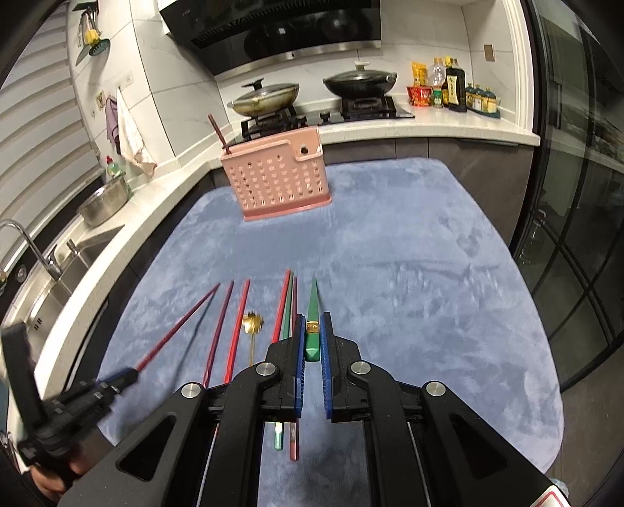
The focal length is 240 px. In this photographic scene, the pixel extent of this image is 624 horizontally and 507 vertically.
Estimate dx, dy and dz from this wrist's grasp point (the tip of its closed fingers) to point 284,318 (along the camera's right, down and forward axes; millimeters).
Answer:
(-37, 34, 170)

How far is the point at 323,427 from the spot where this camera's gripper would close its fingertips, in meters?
0.141

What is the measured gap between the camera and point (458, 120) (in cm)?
66.8

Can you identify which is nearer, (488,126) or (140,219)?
(140,219)

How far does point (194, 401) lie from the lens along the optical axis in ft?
0.176

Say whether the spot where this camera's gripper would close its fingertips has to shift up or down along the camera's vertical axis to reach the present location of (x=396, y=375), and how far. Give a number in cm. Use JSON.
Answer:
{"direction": "down", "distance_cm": 7.9}

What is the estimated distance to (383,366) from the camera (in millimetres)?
228

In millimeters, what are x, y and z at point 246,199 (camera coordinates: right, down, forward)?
(-134, -125, 457)

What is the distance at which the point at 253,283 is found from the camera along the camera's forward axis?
356 mm

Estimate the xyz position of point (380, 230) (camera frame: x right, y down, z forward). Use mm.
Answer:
(109, -51, 382)

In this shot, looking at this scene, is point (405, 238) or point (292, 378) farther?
point (405, 238)

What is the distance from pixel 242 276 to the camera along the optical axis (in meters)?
0.371

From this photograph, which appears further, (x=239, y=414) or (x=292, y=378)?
(x=292, y=378)

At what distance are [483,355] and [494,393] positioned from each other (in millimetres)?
47

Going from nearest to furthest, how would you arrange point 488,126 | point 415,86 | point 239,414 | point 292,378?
point 239,414, point 292,378, point 488,126, point 415,86

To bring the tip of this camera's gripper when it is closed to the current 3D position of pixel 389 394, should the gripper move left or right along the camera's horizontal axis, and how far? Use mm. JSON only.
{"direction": "right", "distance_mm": 21}

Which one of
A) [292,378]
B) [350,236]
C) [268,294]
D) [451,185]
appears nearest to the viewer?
[292,378]

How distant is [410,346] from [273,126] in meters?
0.990

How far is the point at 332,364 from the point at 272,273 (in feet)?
0.968

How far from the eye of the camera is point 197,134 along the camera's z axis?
0.926m

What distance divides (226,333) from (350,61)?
1.332 metres

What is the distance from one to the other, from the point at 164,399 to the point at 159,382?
3.0cm

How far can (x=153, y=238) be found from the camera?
1.803 feet

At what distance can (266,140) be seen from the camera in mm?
426

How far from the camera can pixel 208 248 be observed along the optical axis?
45.2 centimetres

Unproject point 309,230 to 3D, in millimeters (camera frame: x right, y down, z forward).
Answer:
(-7, -56, 421)

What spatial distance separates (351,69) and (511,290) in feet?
4.151
